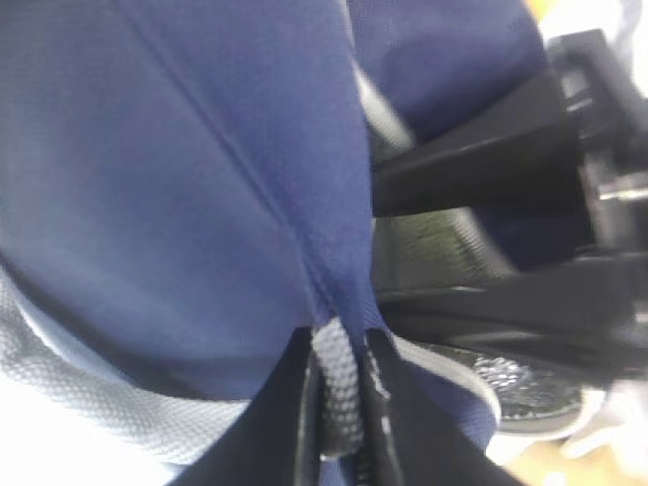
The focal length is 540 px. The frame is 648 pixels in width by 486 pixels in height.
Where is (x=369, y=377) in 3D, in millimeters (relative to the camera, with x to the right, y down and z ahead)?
(8, 23, 94)

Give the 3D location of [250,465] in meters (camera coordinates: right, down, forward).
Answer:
(-0.009, 0.028, 0.070)

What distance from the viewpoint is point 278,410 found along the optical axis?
0.083 meters

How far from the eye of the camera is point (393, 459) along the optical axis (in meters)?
0.072

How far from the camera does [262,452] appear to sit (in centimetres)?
7.3

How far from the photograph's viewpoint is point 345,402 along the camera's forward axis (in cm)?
9.7

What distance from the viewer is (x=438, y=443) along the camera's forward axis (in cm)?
7.4

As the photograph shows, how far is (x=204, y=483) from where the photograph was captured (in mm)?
66

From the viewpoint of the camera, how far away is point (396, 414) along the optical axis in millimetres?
81

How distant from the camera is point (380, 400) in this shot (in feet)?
0.282

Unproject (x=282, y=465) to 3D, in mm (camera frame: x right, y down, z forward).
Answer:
(-5, 28, 70)

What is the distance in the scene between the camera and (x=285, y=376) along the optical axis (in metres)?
0.095
